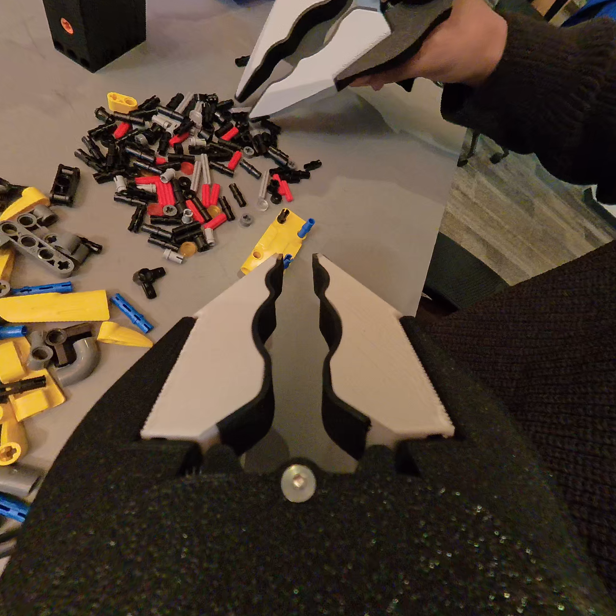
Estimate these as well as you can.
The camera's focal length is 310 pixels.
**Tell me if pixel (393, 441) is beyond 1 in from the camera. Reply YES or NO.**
YES

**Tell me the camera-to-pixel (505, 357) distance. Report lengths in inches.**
Roughly 7.7 in

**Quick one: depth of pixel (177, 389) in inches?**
Roughly 2.9 in

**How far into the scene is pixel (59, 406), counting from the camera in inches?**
Roughly 5.0 in

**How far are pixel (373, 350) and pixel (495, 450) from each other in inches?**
Roughly 1.3 in

